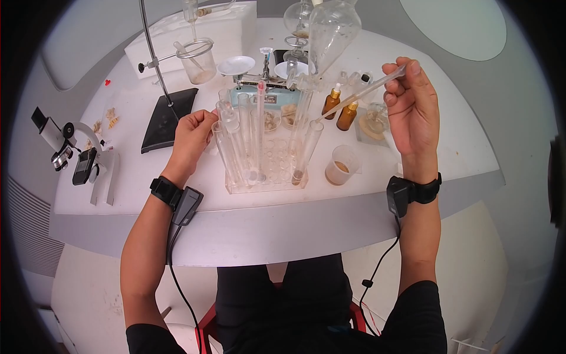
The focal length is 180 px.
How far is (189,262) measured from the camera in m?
0.27

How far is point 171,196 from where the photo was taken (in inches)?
10.54

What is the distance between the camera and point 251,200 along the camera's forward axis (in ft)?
1.06

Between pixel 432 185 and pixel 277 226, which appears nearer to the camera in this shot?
pixel 432 185

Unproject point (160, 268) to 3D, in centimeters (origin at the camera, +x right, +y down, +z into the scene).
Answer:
(-23.1, 15.8, 24.8)

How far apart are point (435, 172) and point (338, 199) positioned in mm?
189

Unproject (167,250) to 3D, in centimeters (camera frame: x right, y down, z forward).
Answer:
(-22.0, 12.6, 26.8)

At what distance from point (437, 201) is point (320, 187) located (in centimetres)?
22.5

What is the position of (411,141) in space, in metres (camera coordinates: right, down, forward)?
(0.165, -0.055, 0.193)

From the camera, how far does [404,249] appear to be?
30.1cm

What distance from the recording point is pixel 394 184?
22.9 cm

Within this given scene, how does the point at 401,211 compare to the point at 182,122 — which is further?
the point at 182,122

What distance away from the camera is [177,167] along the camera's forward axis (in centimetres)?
26.7

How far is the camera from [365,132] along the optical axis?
1.325 ft

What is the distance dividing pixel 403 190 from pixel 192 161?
1.116 feet

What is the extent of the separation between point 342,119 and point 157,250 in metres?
0.45

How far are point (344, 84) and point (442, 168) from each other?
0.39 metres

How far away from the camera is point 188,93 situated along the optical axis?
40.2 cm

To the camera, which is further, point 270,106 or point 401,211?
point 270,106

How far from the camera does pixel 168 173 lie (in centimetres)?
26.1

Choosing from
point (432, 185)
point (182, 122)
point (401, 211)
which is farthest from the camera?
point (182, 122)

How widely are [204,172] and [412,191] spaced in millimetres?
369

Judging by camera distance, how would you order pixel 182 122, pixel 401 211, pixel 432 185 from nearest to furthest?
pixel 432 185 < pixel 401 211 < pixel 182 122
